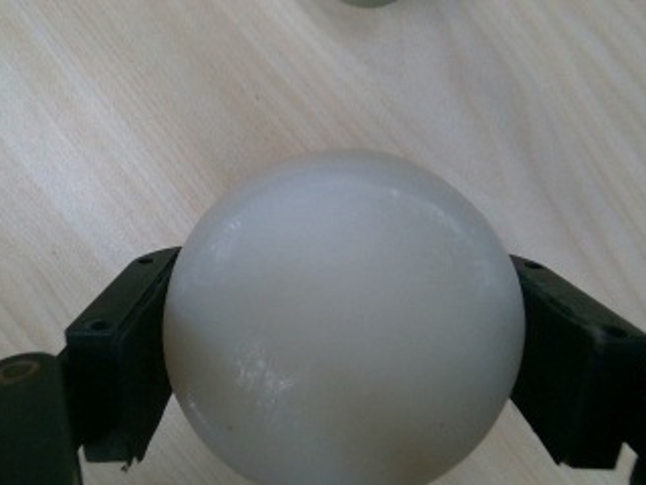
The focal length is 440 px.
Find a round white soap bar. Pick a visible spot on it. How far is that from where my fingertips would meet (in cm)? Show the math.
Where the fingertips would meet: at (322, 267), depth ≈ 11.2 cm
Round white soap bar: at (344, 318), depth ≈ 7.3 cm
Ahead = object depth − fingertip depth = 7.3 − 11.2 = -3.9 cm
Right of the fingertips ≈ 0.0 cm
Down from the fingertips ≈ 0.6 cm
Distance = √(ahead² + right² + down²) = √((-3.9)² + 0.0² + 0.6²) = 3.9 cm
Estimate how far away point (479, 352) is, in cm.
7.4
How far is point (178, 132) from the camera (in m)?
0.157
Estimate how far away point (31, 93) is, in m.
0.156
